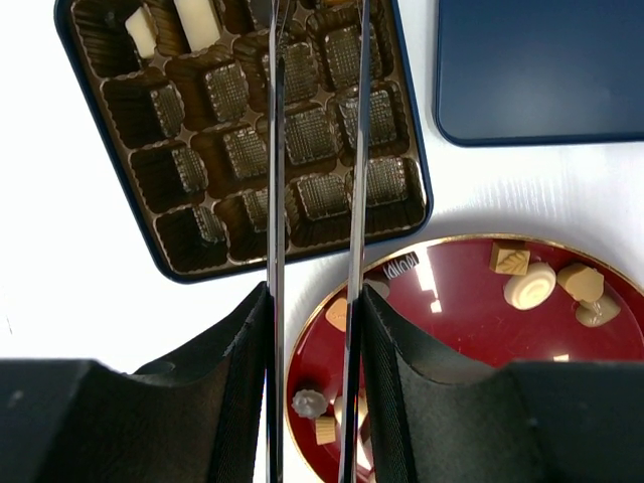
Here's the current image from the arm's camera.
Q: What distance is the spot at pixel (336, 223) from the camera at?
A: Somewhere near 27.3 cm.
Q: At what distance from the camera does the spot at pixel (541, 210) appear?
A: It's 27.7 cm away.
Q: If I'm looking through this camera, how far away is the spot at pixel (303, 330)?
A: 30.1 cm from the camera.
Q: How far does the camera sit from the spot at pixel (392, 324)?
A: Its depth is about 10.1 cm.
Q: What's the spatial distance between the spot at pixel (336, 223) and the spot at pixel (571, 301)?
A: Close to 18.5 cm.
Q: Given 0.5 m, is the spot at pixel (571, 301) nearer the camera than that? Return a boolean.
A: True
